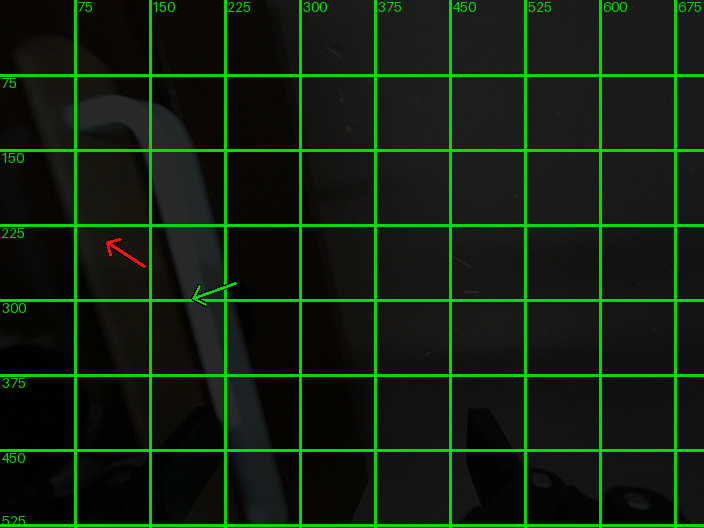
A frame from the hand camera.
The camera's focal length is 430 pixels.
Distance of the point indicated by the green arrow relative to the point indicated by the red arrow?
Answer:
approx. 33 millimetres
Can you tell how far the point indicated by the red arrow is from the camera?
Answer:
approx. 131 millimetres
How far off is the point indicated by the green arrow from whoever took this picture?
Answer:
approx. 127 millimetres
